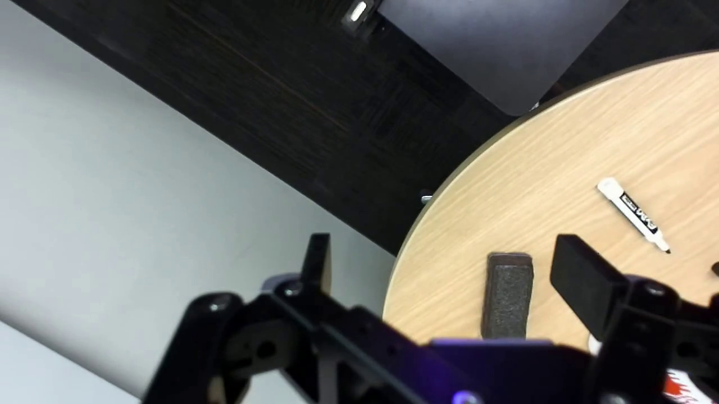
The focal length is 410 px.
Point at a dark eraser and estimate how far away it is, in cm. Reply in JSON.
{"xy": [506, 297], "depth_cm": 49.5}
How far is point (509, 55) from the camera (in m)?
0.42
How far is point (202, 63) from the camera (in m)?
1.21
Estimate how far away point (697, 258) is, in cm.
47.7
